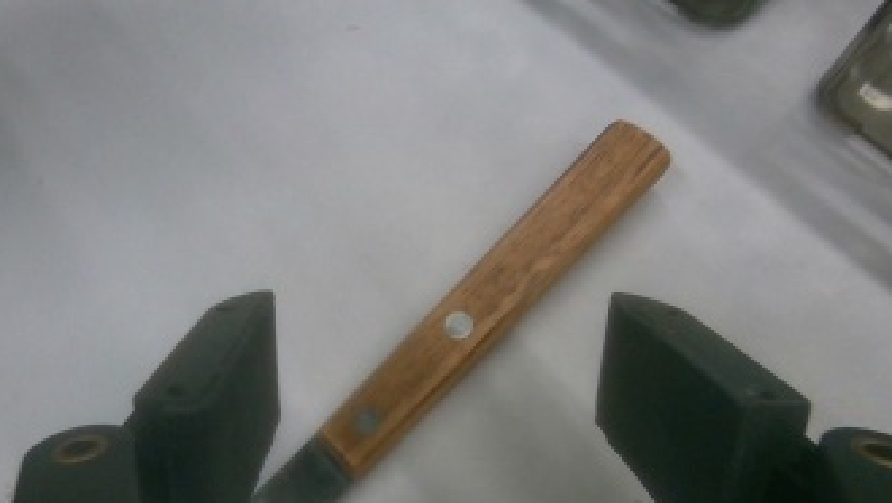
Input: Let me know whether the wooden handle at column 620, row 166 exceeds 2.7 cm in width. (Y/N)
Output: N
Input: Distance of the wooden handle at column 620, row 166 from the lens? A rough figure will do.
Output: Roughly 13 cm from the viewpoint.
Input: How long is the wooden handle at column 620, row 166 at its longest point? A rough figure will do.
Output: Roughly 10 cm.
